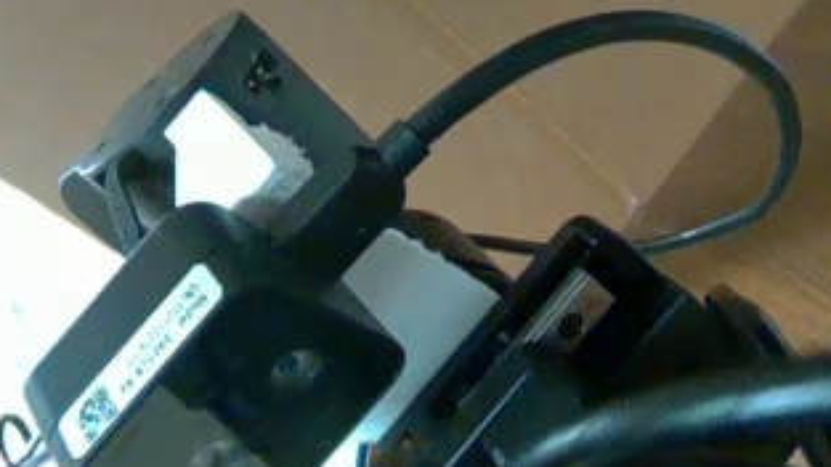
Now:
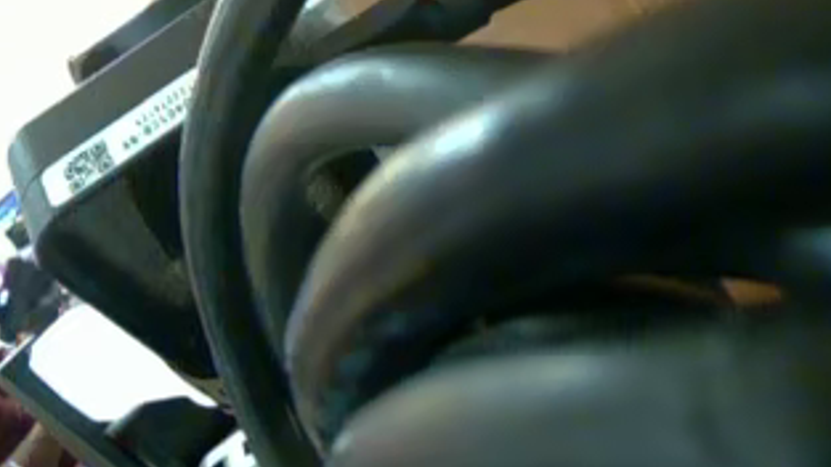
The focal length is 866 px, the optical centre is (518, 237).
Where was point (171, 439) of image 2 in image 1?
out of view
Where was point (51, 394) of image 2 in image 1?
out of view
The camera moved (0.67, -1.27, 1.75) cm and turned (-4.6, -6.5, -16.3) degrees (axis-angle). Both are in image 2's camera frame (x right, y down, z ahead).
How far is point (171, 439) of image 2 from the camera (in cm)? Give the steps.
Same point in image 1: out of view, so can't triangulate
Estimated depth ≈ 46.6 cm
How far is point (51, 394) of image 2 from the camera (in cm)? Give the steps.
Same point in image 1: out of view, so can't triangulate
Estimated depth ≈ 44.1 cm
